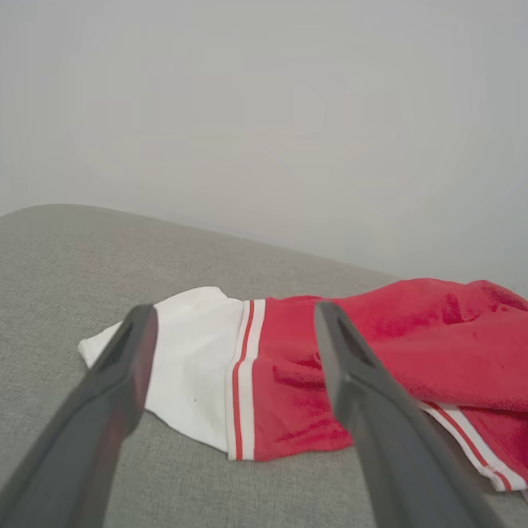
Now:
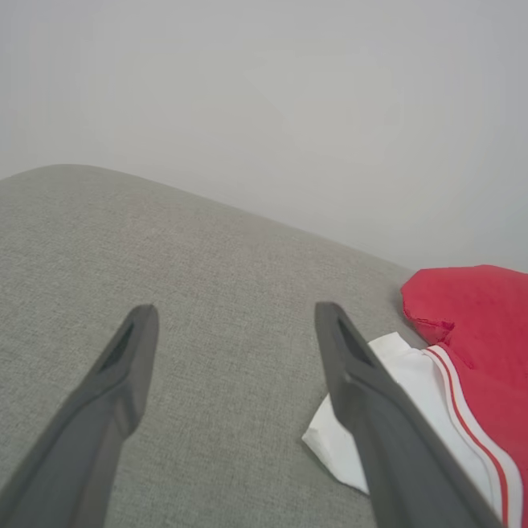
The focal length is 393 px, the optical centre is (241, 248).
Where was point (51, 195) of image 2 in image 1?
[28, 240]
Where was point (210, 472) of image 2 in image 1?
[204, 516]
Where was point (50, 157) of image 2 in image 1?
[27, 197]
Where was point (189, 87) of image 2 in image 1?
[159, 116]
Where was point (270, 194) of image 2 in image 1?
[250, 213]
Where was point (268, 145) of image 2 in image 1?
[243, 166]
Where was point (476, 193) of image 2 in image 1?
[451, 193]
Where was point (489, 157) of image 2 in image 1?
[460, 157]
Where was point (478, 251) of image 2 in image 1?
[460, 249]
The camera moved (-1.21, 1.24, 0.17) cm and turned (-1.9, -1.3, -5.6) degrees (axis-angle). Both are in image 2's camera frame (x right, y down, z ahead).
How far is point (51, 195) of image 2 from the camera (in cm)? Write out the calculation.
In image 1: (28, 240)
Lens distortion: small
Without the rotation = (28, 240) rotated by (1.9, 1.3, 5.6) degrees = (41, 207)
Parallax in y = 207 - 195 = 12 px
Pixels from centre = 207 - 248 = -41 px
Depth = (focal length * move down - pixels from centre * move ahead) / parallax = (393 * 1.24 - (-41) * 0.17) / 12 = (487.32 - (-6.97)) / 12 = 494.29 / 12 = 41.2 cm
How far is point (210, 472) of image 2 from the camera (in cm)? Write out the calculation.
In image 1: (204, 516)
Lens distortion: too large to triangulate
Estimated depth ≈ 20.6 cm
